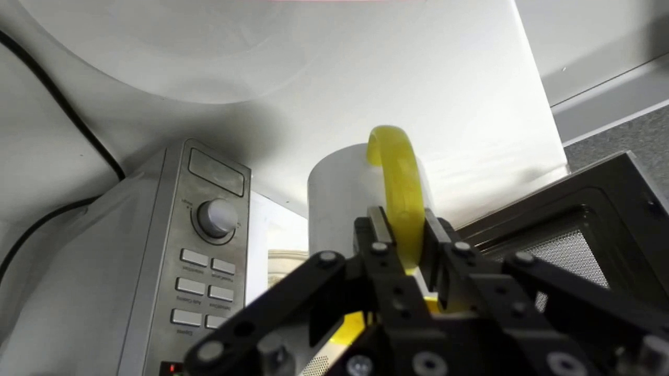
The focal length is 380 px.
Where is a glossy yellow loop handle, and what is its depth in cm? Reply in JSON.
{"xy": [391, 155], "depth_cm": 16.9}
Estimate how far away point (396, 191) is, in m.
0.157
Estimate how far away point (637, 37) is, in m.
0.573
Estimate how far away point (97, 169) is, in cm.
39.0
